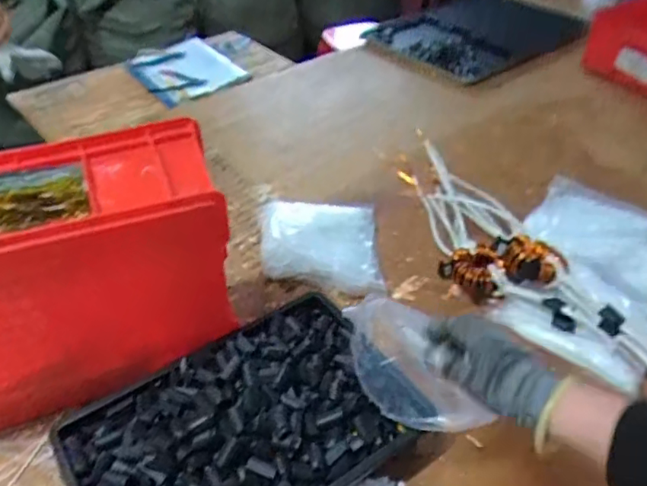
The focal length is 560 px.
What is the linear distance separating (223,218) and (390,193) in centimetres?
56.4

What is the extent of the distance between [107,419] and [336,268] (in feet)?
1.207

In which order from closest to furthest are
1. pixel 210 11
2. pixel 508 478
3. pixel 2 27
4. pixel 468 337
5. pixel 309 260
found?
pixel 468 337, pixel 508 478, pixel 309 260, pixel 2 27, pixel 210 11

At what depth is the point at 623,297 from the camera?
2.601 ft

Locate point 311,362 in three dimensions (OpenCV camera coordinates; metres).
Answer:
(-0.014, 0.141, 0.658)

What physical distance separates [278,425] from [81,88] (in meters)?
1.075

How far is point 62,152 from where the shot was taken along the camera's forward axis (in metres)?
0.599

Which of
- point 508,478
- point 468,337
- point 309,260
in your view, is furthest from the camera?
point 309,260

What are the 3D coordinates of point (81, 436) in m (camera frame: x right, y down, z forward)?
(-0.265, 0.211, 0.614)

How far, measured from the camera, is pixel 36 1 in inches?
83.74

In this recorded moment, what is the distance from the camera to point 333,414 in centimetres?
62.1

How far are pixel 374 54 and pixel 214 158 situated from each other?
0.688 metres

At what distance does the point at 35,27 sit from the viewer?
7.339 ft

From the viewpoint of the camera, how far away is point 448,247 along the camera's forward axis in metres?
0.909

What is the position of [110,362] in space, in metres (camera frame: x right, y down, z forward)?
(-0.251, 0.140, 0.661)

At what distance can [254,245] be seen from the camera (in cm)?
90.7

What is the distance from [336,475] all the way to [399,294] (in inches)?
13.52

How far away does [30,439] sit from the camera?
26.13 inches

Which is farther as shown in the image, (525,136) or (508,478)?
(525,136)

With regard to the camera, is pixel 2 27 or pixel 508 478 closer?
pixel 508 478

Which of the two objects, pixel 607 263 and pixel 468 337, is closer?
pixel 468 337

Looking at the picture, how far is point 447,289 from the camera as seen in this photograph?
0.866 meters

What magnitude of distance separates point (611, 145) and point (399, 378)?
987 mm
